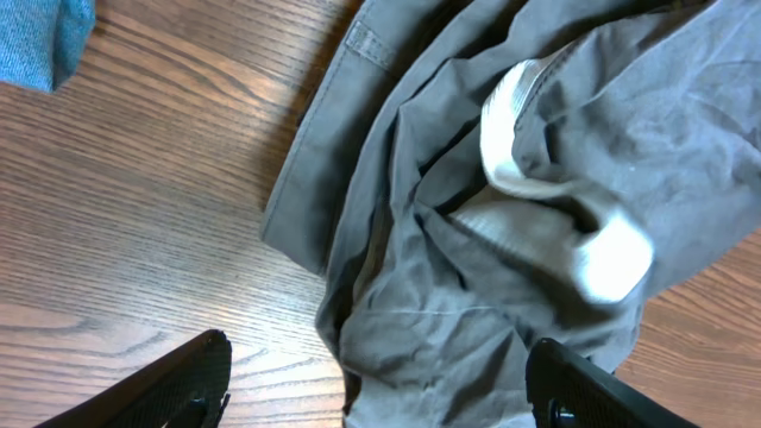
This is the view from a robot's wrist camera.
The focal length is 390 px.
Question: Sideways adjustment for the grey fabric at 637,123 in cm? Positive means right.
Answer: +14.7

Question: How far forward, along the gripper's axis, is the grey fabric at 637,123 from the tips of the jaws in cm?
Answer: 14.9

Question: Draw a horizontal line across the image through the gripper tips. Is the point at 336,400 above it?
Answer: no

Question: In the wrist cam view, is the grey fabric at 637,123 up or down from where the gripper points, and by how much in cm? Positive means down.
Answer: -2.3

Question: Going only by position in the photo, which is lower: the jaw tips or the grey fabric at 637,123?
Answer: the jaw tips

